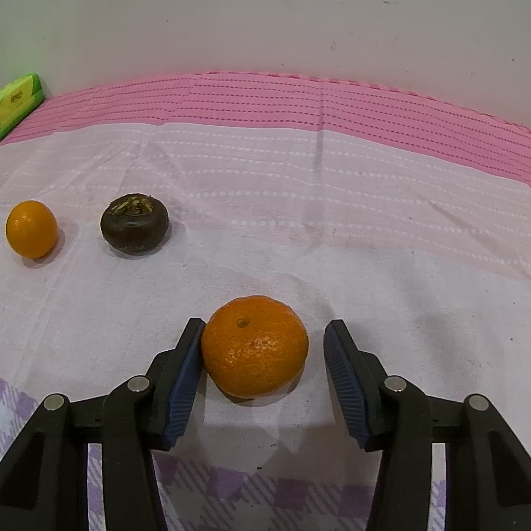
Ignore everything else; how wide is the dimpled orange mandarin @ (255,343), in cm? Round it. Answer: 4 cm wide.
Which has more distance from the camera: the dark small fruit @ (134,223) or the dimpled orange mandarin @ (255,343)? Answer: It would be the dark small fruit.
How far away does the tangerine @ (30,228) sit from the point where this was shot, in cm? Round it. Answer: Its depth is about 13 cm.
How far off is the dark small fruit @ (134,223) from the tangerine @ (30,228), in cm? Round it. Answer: About 7 cm, straight-line.
